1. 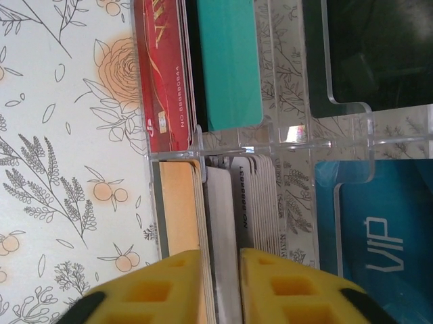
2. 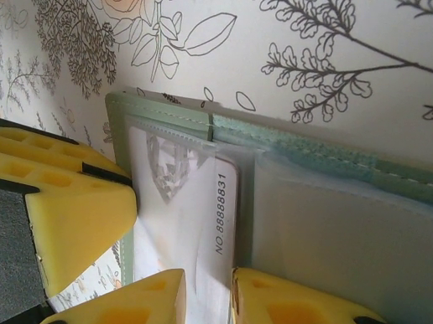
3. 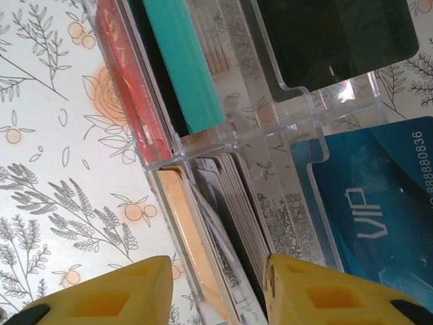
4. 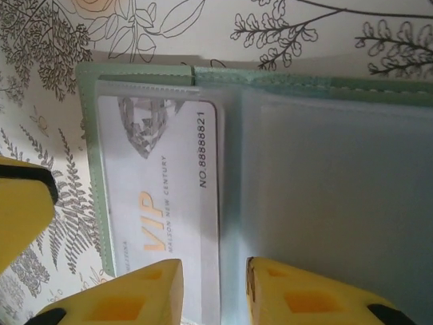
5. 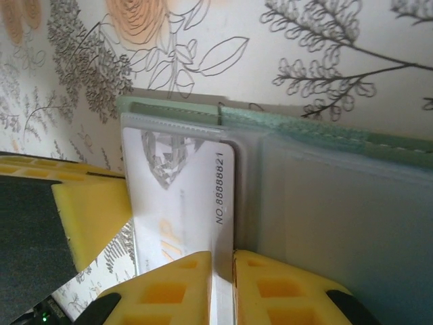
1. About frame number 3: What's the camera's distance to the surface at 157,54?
approx. 132 mm
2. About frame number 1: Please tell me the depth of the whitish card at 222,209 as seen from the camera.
approx. 105 mm
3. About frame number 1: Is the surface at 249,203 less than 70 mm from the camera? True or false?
false
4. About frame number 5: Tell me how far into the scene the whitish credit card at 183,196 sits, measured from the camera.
approx. 95 mm
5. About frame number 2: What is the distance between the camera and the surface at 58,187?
approx. 99 mm
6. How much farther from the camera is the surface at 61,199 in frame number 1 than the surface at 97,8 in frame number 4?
40 mm
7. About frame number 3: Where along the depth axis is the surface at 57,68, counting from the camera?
approx. 187 mm
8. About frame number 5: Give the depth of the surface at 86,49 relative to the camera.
approx. 131 mm
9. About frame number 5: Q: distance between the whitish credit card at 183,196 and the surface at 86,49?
approx. 94 mm
